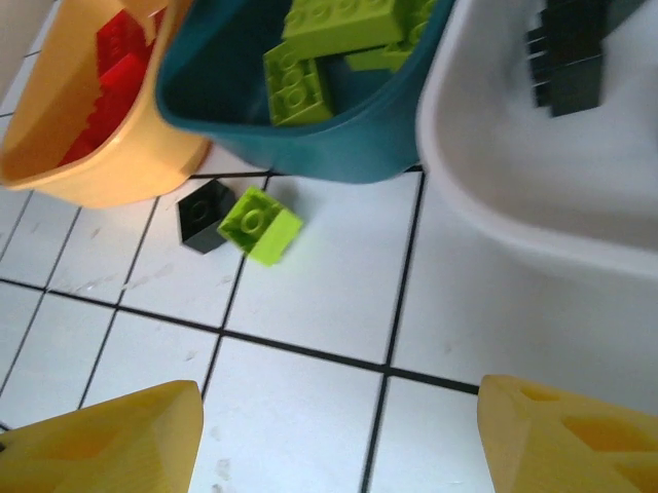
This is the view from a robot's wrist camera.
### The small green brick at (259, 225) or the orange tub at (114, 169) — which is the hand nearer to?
the small green brick

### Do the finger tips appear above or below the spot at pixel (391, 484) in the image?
above

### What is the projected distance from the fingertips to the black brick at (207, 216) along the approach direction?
about 14.9 centimetres

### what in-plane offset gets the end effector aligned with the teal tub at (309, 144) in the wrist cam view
left by 1.0 centimetres, up by 3.8 centimetres

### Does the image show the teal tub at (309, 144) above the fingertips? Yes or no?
yes

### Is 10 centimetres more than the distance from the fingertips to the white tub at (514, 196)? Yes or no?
no

